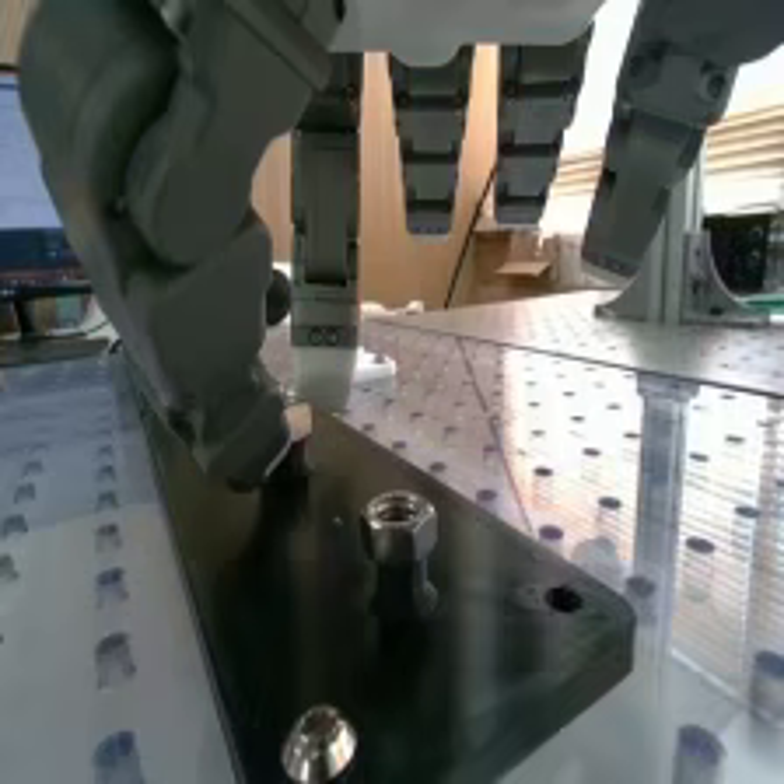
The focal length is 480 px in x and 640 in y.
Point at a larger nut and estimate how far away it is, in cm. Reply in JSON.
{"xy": [400, 526], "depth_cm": 8.3}
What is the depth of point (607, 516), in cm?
12.9
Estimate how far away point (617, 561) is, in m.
0.110
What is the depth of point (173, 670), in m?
0.088
